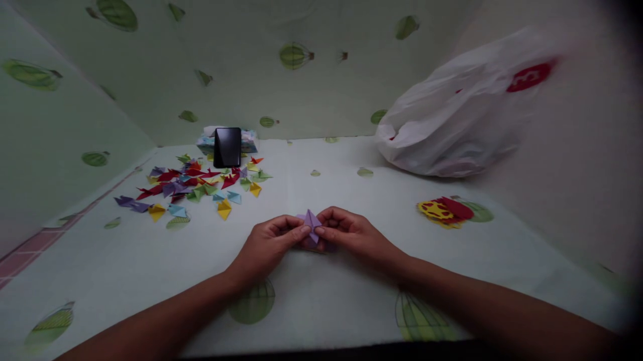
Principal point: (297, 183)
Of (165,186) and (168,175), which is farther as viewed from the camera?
(168,175)

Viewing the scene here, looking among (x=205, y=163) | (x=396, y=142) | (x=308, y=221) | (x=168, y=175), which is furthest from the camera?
(x=205, y=163)

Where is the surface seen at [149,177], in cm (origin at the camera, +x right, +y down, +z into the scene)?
(-39.5, -2.1, 41.7)

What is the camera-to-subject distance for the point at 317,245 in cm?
23.0

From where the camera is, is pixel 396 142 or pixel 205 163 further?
pixel 205 163

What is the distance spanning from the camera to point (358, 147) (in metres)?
0.536

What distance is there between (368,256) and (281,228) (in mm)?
123

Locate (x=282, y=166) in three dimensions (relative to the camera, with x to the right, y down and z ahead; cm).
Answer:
(-4.3, -6.7, 45.9)

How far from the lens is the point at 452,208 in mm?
320

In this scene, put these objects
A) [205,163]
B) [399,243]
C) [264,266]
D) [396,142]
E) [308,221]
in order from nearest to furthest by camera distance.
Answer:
[264,266]
[308,221]
[399,243]
[396,142]
[205,163]

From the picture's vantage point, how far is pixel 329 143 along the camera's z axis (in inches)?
22.35

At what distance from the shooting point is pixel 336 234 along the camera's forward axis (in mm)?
207

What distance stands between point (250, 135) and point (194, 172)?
0.222 m

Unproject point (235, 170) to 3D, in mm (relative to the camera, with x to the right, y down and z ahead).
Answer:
(-174, -47, 438)

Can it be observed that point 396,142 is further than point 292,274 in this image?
Yes

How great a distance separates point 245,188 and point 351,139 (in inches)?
17.81

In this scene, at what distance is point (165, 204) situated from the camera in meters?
0.352

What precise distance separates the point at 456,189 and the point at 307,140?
1.519ft

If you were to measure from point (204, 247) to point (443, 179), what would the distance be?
0.574 meters

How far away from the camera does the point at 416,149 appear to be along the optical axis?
15.00 inches

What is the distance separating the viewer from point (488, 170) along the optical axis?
13.48 inches

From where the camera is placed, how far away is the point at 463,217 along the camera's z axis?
1.008 feet

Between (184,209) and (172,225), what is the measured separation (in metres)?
0.047
